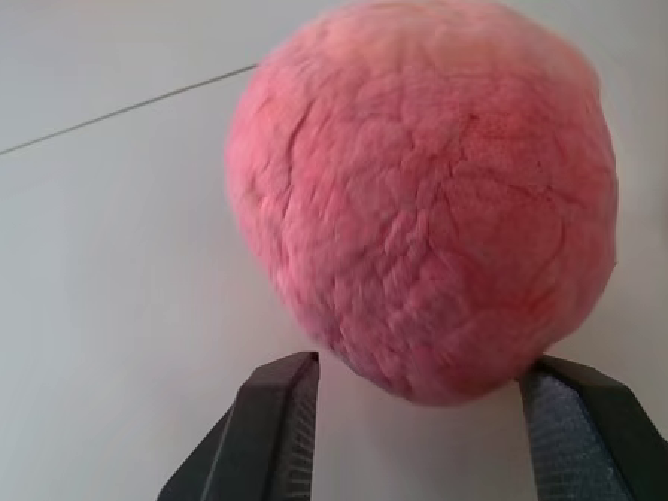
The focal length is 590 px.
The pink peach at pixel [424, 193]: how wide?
0.058 m.
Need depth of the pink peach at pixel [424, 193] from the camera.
0.076 m.
